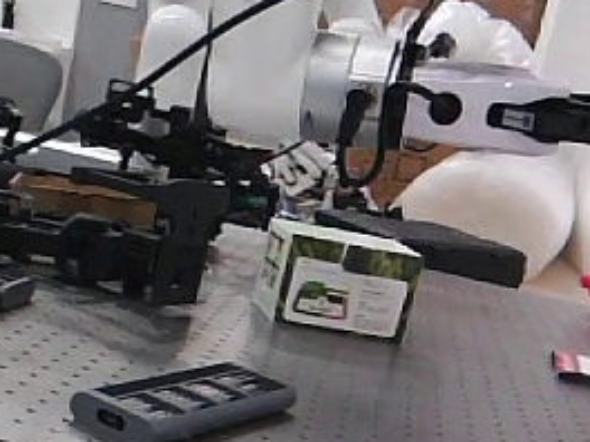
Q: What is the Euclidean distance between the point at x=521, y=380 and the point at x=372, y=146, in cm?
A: 43.5 centimeters
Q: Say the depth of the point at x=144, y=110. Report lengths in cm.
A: 147.0 centimeters
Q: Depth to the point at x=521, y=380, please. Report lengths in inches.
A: 43.3 inches
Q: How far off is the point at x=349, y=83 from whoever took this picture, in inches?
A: 29.1 inches
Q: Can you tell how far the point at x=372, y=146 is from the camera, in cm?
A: 75.6 centimeters
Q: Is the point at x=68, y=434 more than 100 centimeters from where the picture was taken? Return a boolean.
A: false
